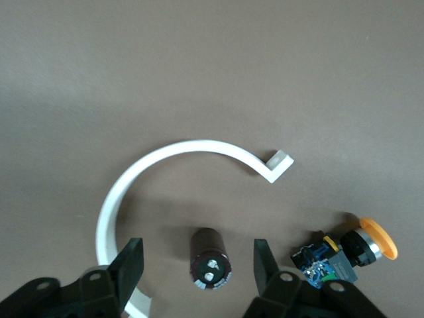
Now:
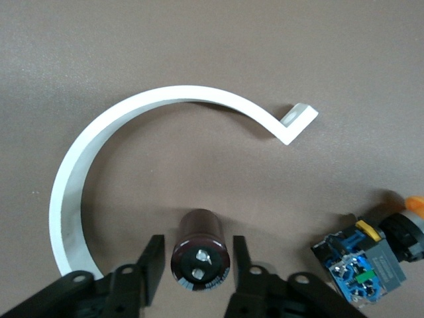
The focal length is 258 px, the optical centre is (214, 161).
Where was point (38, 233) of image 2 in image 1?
[82, 247]
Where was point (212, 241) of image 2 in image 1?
[219, 253]
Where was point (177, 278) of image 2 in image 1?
[194, 280]
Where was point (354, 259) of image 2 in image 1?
[320, 265]
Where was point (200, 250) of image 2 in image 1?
[210, 260]
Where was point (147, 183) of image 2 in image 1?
[166, 208]
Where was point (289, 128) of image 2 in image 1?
[274, 171]
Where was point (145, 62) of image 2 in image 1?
[167, 119]
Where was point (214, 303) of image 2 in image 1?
[217, 300]
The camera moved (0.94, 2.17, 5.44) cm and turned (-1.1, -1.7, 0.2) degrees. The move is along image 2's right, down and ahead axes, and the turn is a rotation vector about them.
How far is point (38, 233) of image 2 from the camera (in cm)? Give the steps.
Match in image 1: (82, 247)
Lens distortion: small
Corrected for the turn = (82, 247) rotated by (1.1, 1.7, -0.2) degrees = (93, 241)
Shift in x = 93 − 38 = 55 px
Pixels from centre = 93 − 214 = -121 px
Depth = (focal length × move right − pixels from centre × move ahead) ÷ shift = (258 × 0.94 − (-121) × 5.44) ÷ 55 = (242.52 − (-658.24)) ÷ 55 = 900.76 ÷ 55 = 16.4 cm
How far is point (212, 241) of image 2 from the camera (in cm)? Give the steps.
Match in image 1: (219, 253)
Lens distortion: small
Corrected for the turn = (219, 253) rotated by (1.1, 1.7, -0.2) degrees = (227, 248)
Shift in x = 227 − 212 = 15 px
Pixels from centre = 227 − 214 = 13 px
Depth = (focal length × move right − pixels from centre × move ahead) ÷ shift = (258 × 0.94 − 13 × 5.44) ÷ 15 = (242.52 − 70.72) ÷ 15 = 171.8 ÷ 15 = 11.5 cm
